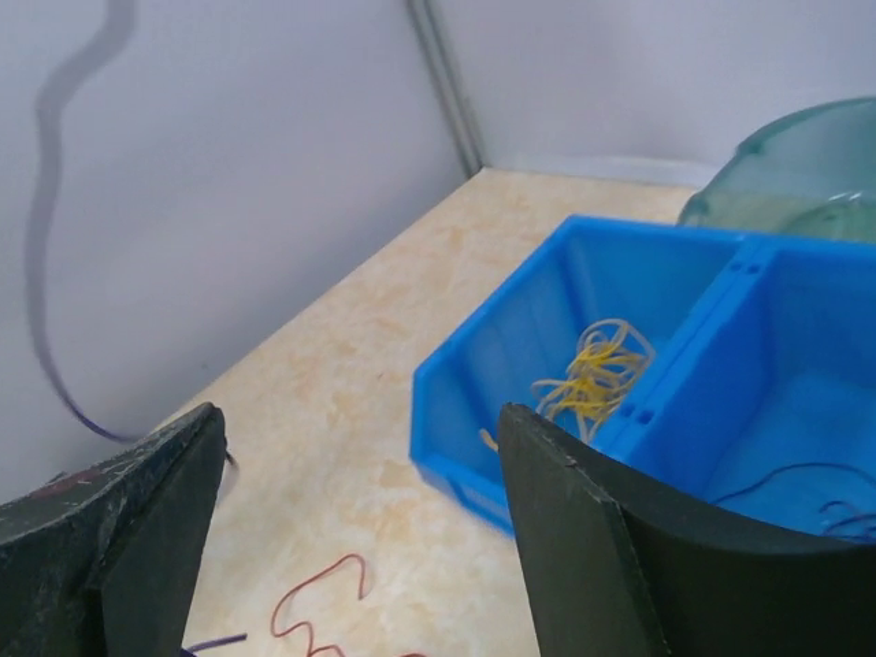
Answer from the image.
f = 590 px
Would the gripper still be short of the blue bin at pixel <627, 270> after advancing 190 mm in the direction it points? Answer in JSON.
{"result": true}

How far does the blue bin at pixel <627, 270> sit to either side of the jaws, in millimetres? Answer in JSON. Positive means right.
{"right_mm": 205}

